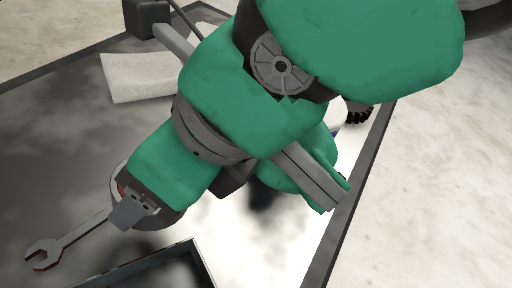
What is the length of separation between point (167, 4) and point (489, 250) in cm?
205.0

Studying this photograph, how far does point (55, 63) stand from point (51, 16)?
2.274 m

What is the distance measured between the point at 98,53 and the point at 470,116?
9.318ft

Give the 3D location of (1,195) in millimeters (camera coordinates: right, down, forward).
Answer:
(-276, 56, 354)

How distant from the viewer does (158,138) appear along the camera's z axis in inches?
7.67

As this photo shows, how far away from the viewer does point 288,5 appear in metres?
0.118

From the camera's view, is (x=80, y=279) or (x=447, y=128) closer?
(x=80, y=279)

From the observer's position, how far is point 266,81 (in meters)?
0.145

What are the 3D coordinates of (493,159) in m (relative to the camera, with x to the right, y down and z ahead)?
(1.642, 0.107, 2.259)

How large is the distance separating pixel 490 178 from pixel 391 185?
77.3cm

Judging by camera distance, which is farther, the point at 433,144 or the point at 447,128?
the point at 447,128

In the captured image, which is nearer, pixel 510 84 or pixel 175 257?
pixel 175 257

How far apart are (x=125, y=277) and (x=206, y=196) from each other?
12.8cm

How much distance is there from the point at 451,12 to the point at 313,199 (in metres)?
0.135

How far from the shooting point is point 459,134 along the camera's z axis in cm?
238.6

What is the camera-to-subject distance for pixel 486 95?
2.916 metres

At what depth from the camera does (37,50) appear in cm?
203.8

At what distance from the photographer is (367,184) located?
6.022 feet

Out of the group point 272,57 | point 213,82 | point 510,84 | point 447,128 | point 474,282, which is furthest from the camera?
point 510,84

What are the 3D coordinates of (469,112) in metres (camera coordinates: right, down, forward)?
(1.726, -0.255, 2.641)

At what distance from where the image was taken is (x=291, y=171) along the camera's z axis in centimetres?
20.6

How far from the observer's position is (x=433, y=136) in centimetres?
229.9

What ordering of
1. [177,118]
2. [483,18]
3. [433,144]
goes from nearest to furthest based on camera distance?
[483,18] → [177,118] → [433,144]
